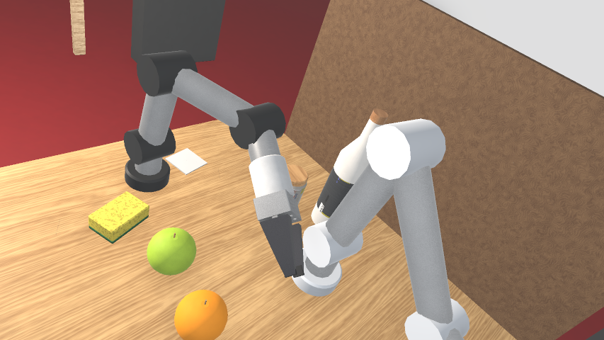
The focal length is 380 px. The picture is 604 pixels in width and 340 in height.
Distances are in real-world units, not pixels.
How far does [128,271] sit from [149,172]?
8.40 inches

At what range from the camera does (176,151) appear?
0.925 m

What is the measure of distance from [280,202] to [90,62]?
7.966 ft

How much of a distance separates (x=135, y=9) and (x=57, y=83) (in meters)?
0.675

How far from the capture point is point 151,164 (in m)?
0.775

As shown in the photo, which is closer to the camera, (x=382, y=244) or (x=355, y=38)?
(x=382, y=244)

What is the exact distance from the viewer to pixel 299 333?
0.667m

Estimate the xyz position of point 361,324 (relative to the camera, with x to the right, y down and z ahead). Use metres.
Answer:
(0.111, 0.288, 0.720)

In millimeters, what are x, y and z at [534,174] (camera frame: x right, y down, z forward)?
(520, 10, 862)

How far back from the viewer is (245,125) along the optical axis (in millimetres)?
640

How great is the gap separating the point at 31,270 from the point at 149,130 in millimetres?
294

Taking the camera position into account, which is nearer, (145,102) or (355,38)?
(145,102)

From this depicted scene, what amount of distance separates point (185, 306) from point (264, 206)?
18.9 centimetres

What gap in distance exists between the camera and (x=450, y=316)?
63.6cm

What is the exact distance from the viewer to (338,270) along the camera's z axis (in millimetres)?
755

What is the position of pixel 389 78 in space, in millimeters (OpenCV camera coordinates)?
(236, -246, 1044)

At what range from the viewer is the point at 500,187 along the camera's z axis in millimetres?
921

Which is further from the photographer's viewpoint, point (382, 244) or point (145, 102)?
point (382, 244)

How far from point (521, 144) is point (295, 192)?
0.517m

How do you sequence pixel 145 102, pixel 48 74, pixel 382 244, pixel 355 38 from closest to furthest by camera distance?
pixel 145 102 < pixel 382 244 < pixel 355 38 < pixel 48 74

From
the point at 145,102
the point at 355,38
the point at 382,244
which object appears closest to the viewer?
the point at 145,102

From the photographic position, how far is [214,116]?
0.657m

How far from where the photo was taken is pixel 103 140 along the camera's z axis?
197.4cm
